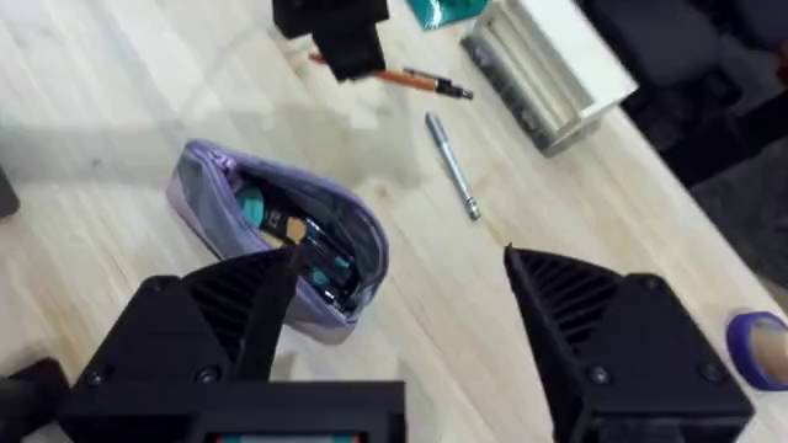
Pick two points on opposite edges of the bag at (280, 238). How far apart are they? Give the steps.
Physical size ≈ 22.5 cm
Edges: (170, 183), (377, 287)
Apparent size = √((377 − 170)² + (287 − 183)²) = 232 px
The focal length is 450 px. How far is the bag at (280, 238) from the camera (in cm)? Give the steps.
Distance = focal length × physical size ÷ apparent size = 450 × 22.5 ÷ 232 = 43.6 cm
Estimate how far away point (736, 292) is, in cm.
60.6
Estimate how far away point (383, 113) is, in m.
0.541
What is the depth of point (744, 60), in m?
2.373
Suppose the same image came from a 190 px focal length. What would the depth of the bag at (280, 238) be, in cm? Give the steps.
Distance = focal length × physical size ÷ apparent size = 190 × 22.5 ÷ 232 = 18.4 cm
